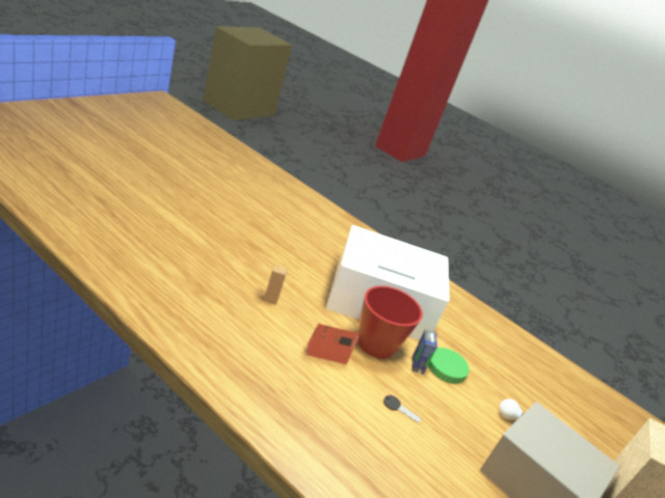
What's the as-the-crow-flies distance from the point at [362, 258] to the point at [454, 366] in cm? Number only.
19.1
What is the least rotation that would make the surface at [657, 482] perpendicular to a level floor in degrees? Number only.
0
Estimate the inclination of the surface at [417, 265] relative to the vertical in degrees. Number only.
84
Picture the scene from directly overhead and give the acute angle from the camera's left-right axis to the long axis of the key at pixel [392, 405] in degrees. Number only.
42
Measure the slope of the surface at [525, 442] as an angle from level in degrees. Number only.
0
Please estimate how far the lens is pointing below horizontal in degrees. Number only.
31
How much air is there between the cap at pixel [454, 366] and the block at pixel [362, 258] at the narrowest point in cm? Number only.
2.1
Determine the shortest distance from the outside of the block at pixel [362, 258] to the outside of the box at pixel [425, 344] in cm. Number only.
4.0
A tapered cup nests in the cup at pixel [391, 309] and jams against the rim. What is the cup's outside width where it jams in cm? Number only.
7.3
